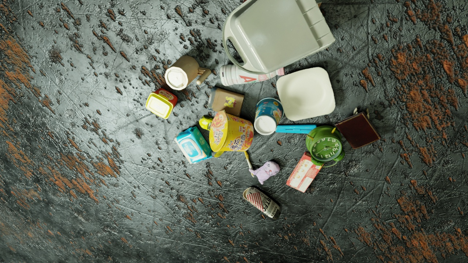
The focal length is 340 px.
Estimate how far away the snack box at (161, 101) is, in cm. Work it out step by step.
Edge pixels: (149, 95), (172, 109)
True size ~ 9.6 cm
Apparent size = sqrt((172 - 149)**2 + (109 - 95)**2) = 27 px
Distance = focal length * true size / apparent size = 340 * 9.6 / 27 = 120.9 cm
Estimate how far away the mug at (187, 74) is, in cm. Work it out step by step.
Edge pixels: (170, 88), (197, 61)
True size ~ 12.0 cm
Apparent size = sqrt((197 - 170)**2 + (88 - 61)**2) = 38 px
Distance = focal length * true size / apparent size = 340 * 12.0 / 38 = 107.4 cm
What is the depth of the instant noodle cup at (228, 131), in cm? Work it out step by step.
Edge pixels: (209, 130), (254, 130)
True size ~ 15.0 cm
Apparent size = 254 - 209 = 45 px
Distance = focal length * true size / apparent size = 340 * 15.0 / 45 = 113.3 cm
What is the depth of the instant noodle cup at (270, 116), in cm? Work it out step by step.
Edge pixels: (268, 97), (268, 135)
True size ~ 12.3 cm
Apparent size = 135 - 97 = 38 px
Distance = focal length * true size / apparent size = 340 * 12.3 / 38 = 110.1 cm
